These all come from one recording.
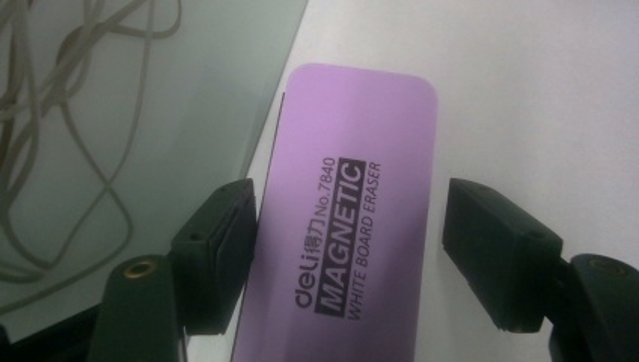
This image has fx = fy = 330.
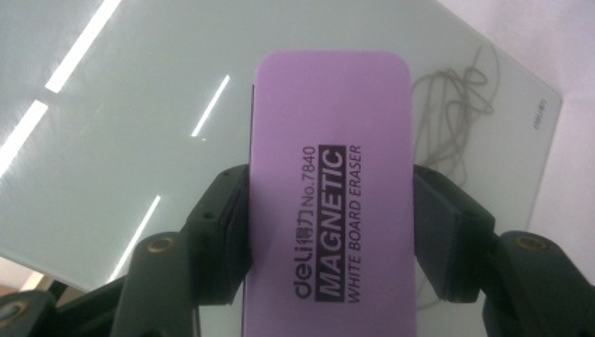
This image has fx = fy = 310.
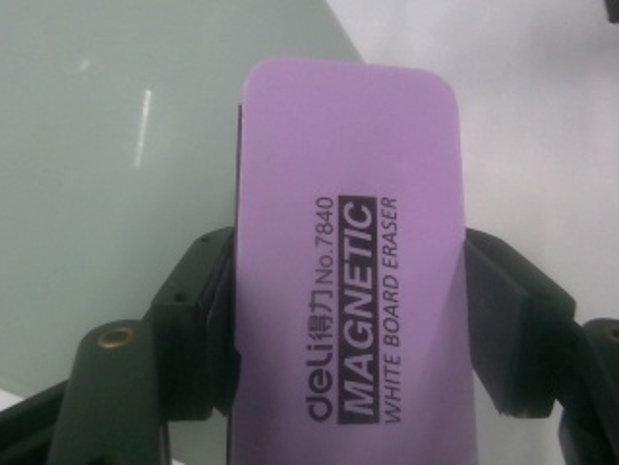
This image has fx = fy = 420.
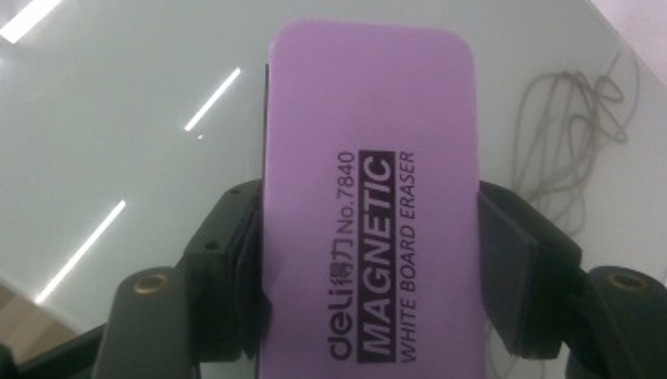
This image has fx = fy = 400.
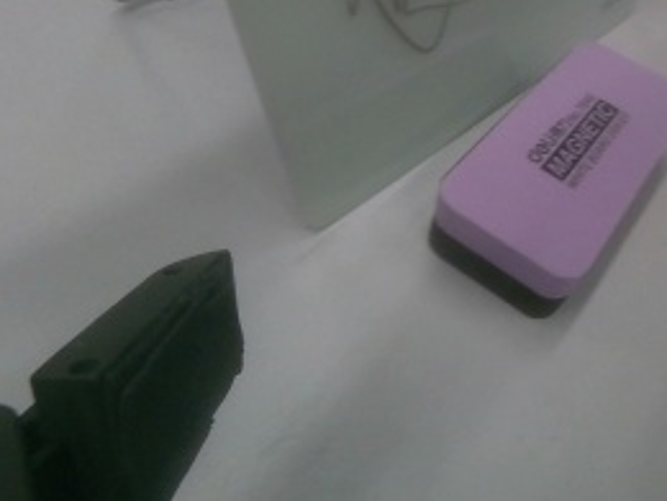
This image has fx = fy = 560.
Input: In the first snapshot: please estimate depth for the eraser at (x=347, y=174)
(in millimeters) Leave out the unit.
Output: 101
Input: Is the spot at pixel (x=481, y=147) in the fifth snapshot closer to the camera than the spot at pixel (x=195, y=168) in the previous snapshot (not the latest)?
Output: no
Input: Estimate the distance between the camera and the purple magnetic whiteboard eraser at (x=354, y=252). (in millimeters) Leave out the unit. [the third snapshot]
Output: 80
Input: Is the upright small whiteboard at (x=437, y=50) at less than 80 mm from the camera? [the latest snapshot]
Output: no
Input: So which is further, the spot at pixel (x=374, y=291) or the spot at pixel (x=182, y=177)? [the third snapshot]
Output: spot at pixel (x=182, y=177)
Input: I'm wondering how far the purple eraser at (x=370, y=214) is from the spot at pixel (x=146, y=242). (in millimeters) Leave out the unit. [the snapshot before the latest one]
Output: 54
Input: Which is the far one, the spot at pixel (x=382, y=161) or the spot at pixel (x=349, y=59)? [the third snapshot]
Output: spot at pixel (x=349, y=59)
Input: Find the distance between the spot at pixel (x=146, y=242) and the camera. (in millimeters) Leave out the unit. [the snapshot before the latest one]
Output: 93
